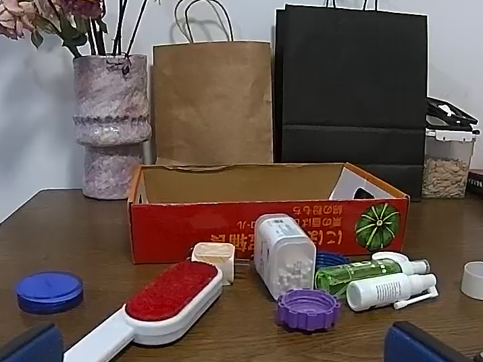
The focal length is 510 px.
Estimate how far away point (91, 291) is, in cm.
48.7
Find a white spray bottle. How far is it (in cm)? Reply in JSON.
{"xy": [390, 289], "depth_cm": 44.6}
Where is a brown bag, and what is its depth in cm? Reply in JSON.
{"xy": [213, 102], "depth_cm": 84.3}
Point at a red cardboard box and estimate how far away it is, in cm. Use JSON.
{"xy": [200, 224], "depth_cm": 55.0}
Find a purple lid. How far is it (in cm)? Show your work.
Location: (307, 309)
Opposite edges: (276, 311), (339, 311)
Apparent size = 339 - 276 = 63 px
Physical size ≈ 5.3 cm
Depth = focal length * physical size / apparent size = 510 * 5.3 / 63 = 42.9 cm
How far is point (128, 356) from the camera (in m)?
0.38
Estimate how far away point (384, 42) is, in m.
0.79
